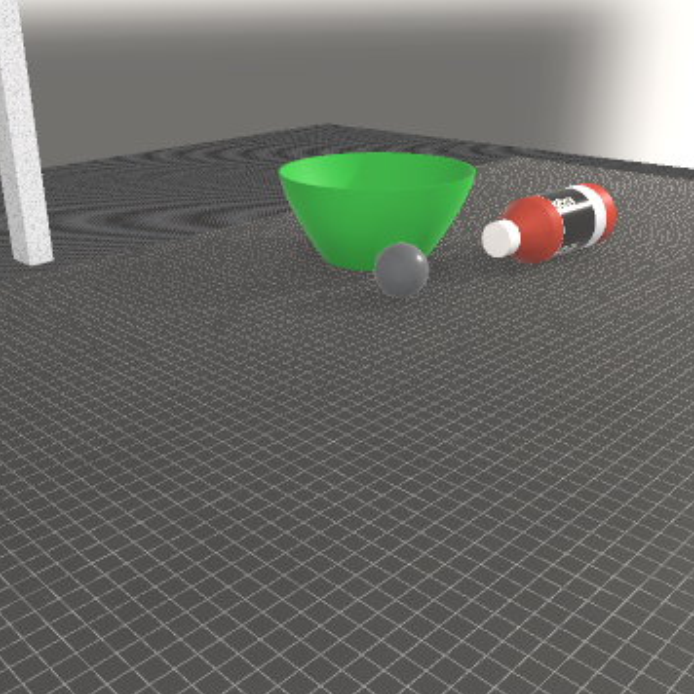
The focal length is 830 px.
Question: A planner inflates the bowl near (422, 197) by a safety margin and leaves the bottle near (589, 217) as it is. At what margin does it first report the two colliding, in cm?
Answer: 3

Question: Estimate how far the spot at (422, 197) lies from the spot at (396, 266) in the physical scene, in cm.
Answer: 7

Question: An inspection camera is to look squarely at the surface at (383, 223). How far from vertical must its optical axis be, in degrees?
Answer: 65

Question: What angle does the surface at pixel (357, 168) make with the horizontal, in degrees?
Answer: 71

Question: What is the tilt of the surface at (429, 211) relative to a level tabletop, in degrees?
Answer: 67

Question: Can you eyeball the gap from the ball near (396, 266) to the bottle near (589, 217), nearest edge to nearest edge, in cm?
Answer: 8

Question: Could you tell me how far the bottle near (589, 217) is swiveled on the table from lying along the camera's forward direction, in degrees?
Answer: 48

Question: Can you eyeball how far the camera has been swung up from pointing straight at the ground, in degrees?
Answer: 67

